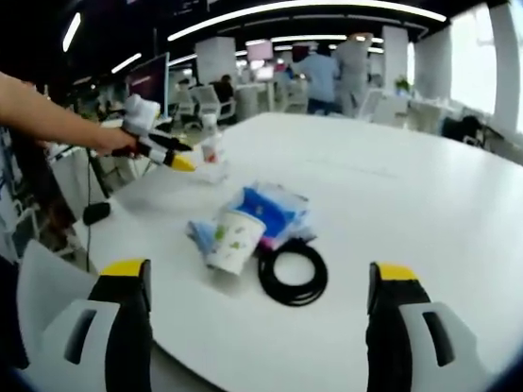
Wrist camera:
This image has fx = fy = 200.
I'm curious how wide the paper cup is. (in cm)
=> 5.9
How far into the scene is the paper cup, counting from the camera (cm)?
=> 26.0
